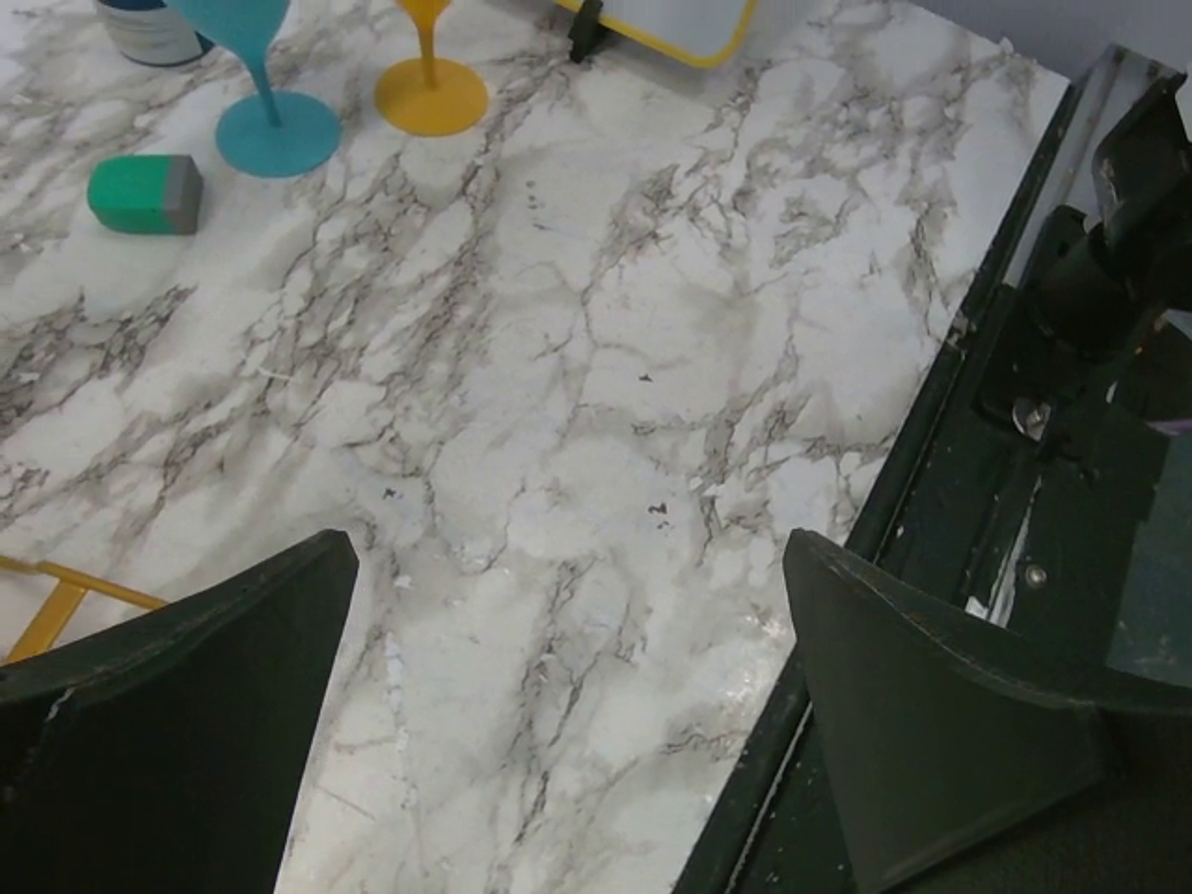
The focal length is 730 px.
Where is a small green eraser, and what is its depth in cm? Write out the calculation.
Location: (138, 194)
Endpoints: (145, 155), (145, 233)
Size in the image = 233 - 155 = 78 px
True size: about 4.5 cm
Distance from the camera = focal length * true size / size in the image = 730 * 4.5 / 78 = 42.1 cm
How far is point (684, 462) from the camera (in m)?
0.396
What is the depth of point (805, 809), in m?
0.330
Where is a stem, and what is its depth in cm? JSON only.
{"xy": [423, 32], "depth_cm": 44.3}
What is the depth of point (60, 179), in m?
0.425
